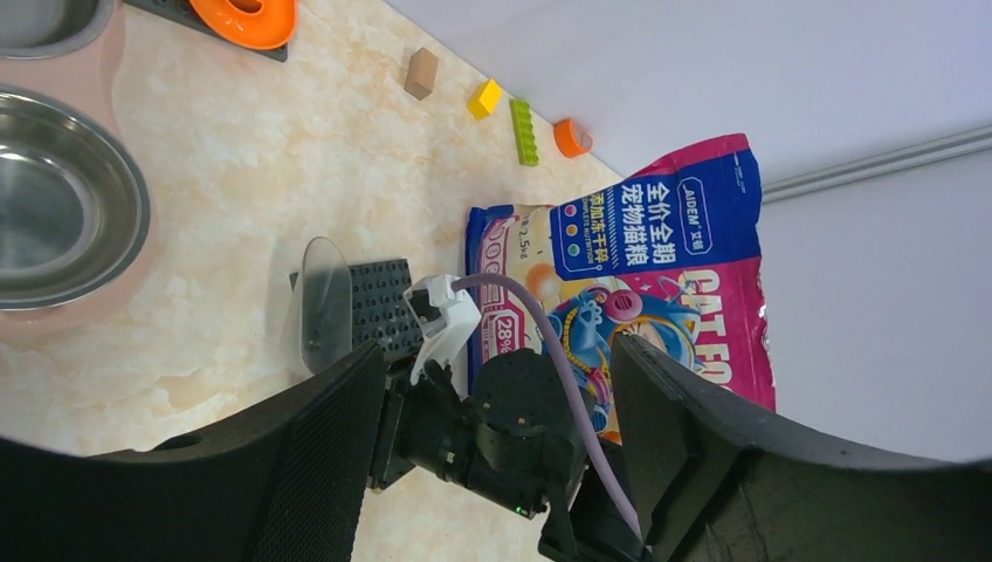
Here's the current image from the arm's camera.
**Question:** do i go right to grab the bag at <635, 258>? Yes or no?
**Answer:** yes

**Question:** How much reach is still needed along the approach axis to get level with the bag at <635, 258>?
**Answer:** around 24.0 centimeters

